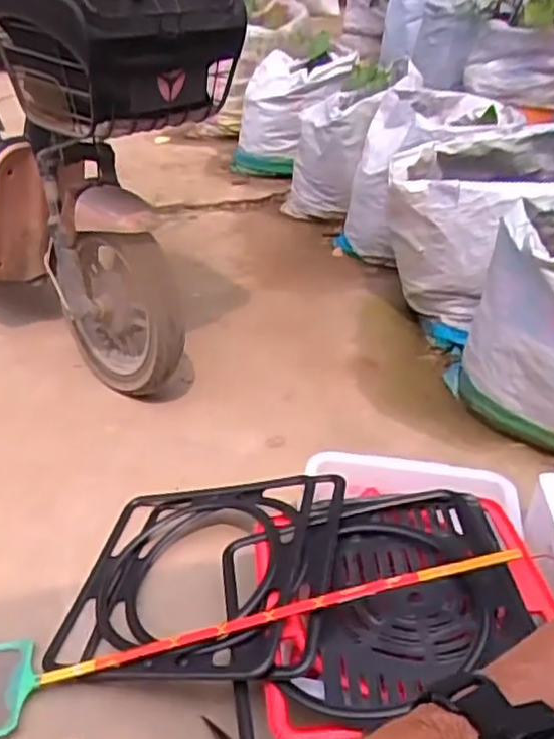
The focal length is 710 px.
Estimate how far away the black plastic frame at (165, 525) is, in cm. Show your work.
Edge pixels: (43, 668), (342, 481)
Real size ≈ 48.8 cm
Size in the image = √((342 − 43)² + (668 − 481)²) = 353 px
Distance from the camera = focal length × real size ÷ size in the image = 710 × 48.8 ÷ 353 = 98.2 cm
